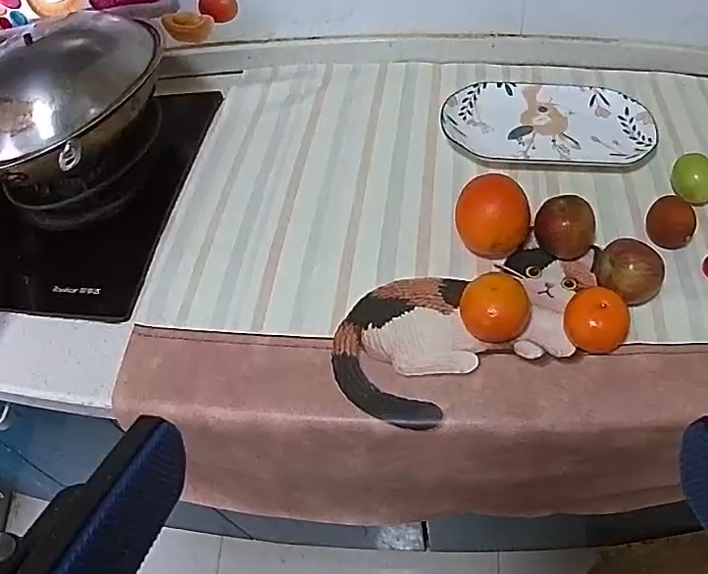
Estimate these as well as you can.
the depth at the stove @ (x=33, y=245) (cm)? Approximately 70.8 centimetres.
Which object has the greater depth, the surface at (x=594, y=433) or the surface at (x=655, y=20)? The farther one is the surface at (x=655, y=20).
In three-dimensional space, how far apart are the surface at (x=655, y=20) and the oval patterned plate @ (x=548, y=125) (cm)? I get 25.8 centimetres.
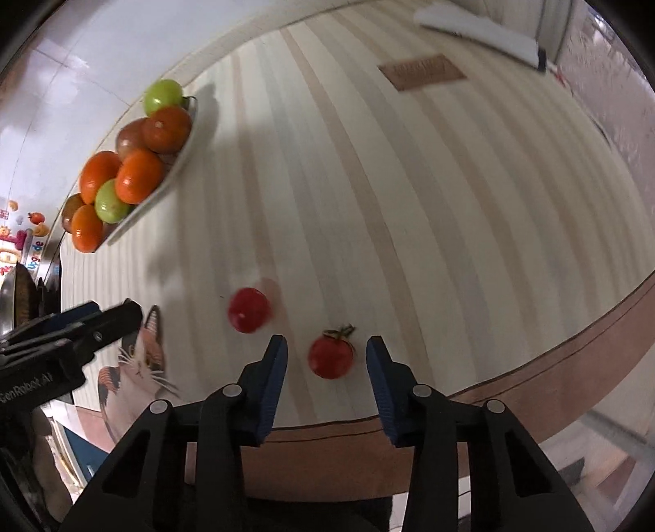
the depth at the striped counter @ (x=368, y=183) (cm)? Approximately 16.9 centimetres.
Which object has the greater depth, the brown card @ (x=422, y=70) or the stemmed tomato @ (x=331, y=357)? The farther one is the brown card.
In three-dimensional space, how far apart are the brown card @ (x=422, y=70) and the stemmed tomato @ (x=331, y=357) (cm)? I get 25.5 centimetres.
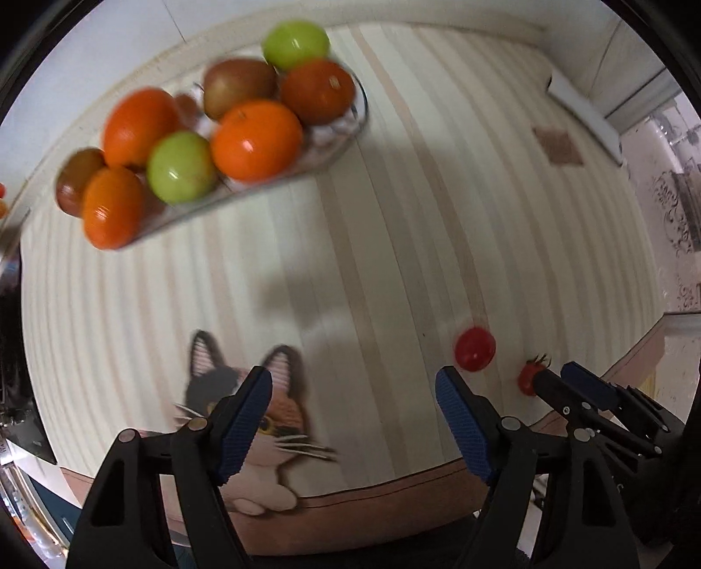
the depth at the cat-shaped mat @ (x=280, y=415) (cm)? Approximately 17.6 centimetres.
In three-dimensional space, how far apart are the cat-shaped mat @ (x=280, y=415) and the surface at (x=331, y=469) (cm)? I get 5.8 centimetres.
